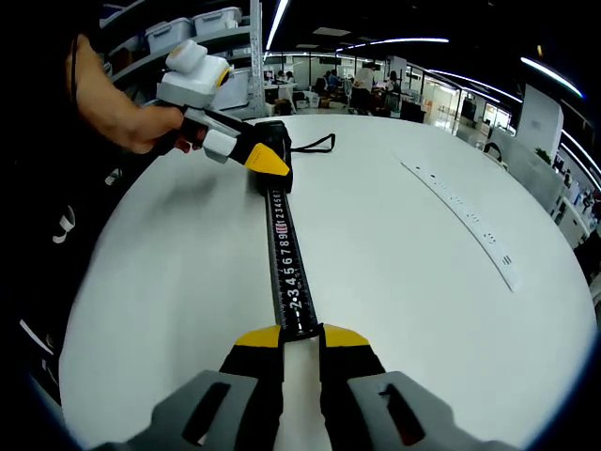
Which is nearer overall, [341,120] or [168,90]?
[168,90]

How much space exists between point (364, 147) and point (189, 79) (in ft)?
1.143

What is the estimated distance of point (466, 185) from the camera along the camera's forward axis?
0.956ft

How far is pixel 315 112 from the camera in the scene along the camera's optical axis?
378.1 cm

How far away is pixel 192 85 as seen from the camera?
14.3 centimetres

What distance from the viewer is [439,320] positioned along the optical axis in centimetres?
12.5

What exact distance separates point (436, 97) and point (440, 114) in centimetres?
51.6

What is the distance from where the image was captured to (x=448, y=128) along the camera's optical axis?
12.426ft

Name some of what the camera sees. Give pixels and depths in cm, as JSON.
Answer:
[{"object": "blade", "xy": [285, 255], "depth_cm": 16.6}]

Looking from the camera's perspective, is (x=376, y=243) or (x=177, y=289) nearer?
(x=177, y=289)

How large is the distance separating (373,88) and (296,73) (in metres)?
2.393

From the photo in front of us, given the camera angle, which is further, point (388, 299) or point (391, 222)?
point (391, 222)

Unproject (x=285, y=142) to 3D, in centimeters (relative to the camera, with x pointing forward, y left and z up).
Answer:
(21.8, 2.3, 10.7)

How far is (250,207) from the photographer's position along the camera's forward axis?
232 millimetres

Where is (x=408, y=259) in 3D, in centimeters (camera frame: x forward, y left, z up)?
(17.2, -10.0, -2.7)

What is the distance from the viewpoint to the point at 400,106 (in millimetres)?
3569

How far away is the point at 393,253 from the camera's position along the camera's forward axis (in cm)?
17.9

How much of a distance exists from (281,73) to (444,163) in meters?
5.635
